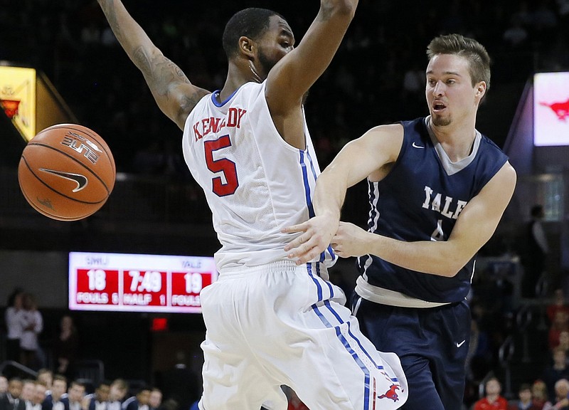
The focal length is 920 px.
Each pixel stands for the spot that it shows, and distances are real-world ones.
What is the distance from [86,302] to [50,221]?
1.62 metres

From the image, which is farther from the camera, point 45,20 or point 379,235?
point 45,20

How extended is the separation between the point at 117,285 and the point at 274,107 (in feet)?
42.5

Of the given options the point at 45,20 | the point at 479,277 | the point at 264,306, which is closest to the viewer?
the point at 264,306

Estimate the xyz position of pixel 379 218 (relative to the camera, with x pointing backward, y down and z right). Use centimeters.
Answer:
(-433, 7, 45)

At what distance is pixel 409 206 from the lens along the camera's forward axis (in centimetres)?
422

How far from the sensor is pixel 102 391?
1374 centimetres

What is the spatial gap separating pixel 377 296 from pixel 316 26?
1.36m

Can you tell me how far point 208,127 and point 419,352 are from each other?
140cm

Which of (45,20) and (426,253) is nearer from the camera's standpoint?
(426,253)

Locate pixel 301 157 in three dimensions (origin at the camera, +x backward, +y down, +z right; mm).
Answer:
(-3967, -204, 72)

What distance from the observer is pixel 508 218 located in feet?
54.4

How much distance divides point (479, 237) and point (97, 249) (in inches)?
515

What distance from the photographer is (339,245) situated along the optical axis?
3674mm

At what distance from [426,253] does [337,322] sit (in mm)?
512

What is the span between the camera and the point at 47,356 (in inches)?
628

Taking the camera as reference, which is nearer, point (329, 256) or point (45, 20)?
point (329, 256)

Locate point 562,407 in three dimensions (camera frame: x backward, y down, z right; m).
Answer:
(-11.51, 2.53, 3.49)

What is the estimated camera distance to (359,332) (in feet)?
12.9

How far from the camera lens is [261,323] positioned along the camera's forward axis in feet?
12.5

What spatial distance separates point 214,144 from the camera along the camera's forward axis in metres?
4.08

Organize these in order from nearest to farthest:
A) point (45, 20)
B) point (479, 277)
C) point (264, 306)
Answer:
point (264, 306)
point (479, 277)
point (45, 20)

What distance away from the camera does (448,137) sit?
4328 millimetres
